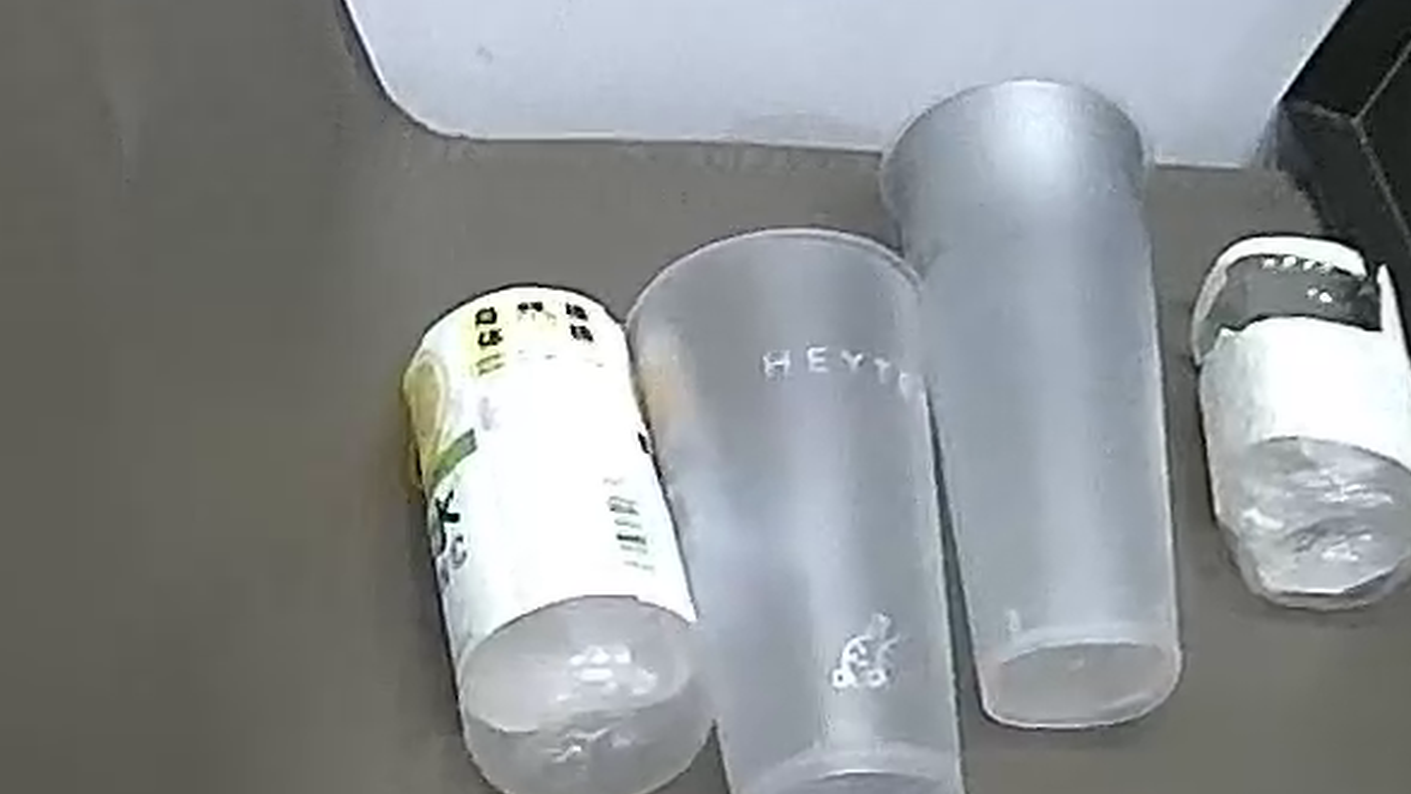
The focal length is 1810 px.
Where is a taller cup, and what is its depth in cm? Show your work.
Position in the image: (1045, 435)
Edges: (934, 416), (1163, 396)
Size in the image = sqrt((1163 - 934)^2 + (416 - 396)^2) = 230 px
True size ≈ 6.6 cm
Depth = focal length * true size / size in the image = 1810 * 6.6 / 230 = 51.9 cm
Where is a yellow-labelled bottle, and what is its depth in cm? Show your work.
Position in the image: (553, 531)
Edges: (433, 572), (673, 525)
Size in the image = sqrt((673 - 433)^2 + (572 - 525)^2) = 245 px
True size ≈ 6.1 cm
Depth = focal length * true size / size in the image = 1810 * 6.1 / 245 = 45.1 cm
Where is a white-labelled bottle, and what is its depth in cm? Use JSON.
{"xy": [1309, 423], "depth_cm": 52.2}
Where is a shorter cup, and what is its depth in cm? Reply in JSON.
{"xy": [817, 555], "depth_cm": 45.3}
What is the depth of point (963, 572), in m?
0.493
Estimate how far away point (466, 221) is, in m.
0.579
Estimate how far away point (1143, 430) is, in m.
0.511
